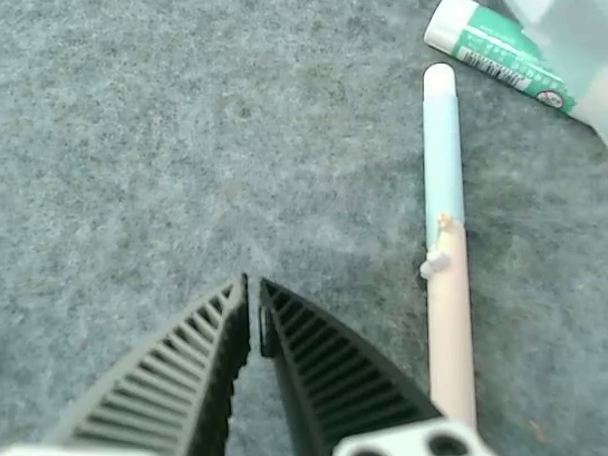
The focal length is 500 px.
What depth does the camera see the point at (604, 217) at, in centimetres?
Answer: 16.9 cm
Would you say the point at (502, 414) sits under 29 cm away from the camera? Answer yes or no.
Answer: Yes
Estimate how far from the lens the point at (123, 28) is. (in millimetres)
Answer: 191 mm
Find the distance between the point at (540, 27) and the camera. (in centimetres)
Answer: 17.1 cm
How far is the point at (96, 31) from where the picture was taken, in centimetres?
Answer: 19.1 cm
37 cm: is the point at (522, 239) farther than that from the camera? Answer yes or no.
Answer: No
